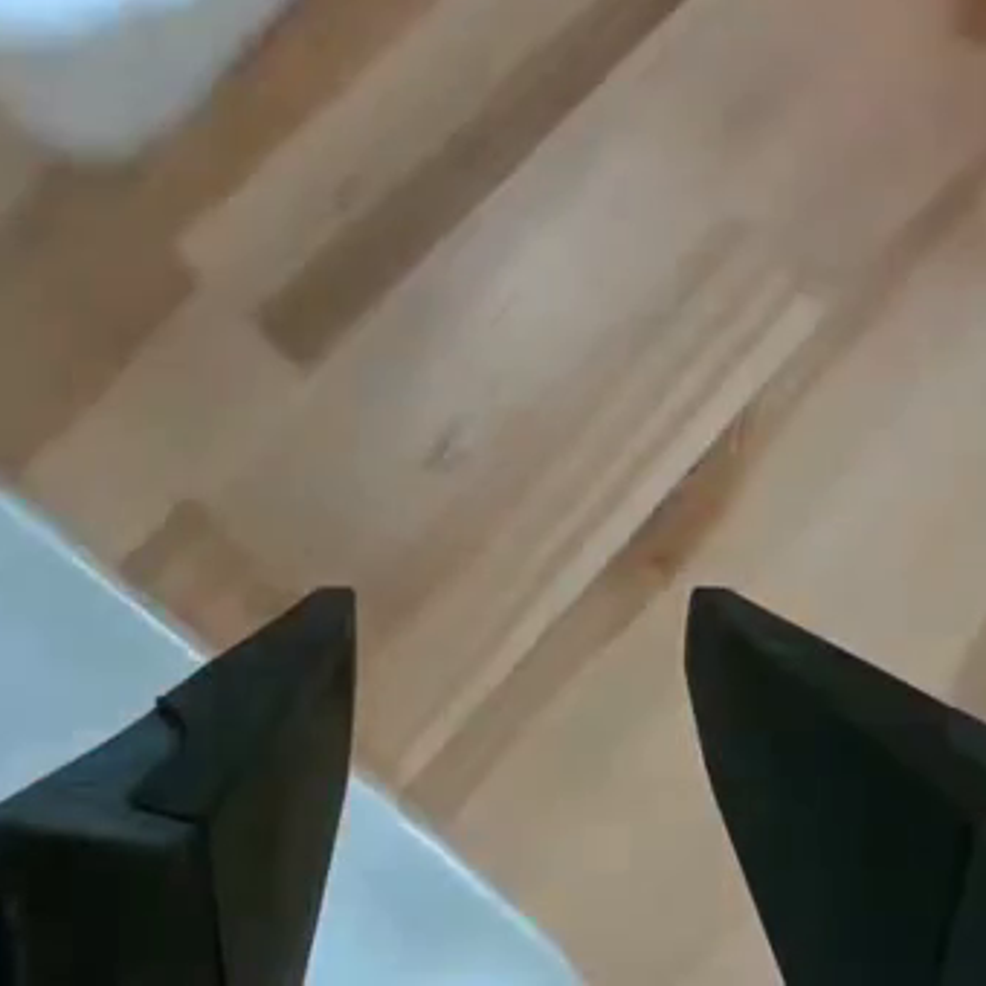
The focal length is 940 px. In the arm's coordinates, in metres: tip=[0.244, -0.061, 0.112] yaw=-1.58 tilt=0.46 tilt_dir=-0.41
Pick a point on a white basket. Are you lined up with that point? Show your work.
White basket: at (111, 36)
Where the gripper would land: (394, 586)
Error right in the picture ~ -0.070 m
Error up in the picture ~ 0.133 m
Picture right, in the arm's axes = (cos(yaw), sin(yaw)) = (cos(-1.58), sin(-1.58)) = (-0.009, -1.000)
Picture up, in the arm's axes = (-sin(yaw), cos(yaw)) = (1.000, -0.009)
Move = error right * picture right + error up * picture up = -0.070 * (-0.009, -1.000) + 0.133 * (1.000, -0.009) = (0.134, 0.069) m
Target = tip + move = (0.244, -0.061) + (0.134, 0.069) = (0.378, 0.008) m
Distance to move = sqrt(0.134**2 + 0.069**2) = 0.151 m
Lined up (within 0.02 m)? 0.151 >= 0.02, so no
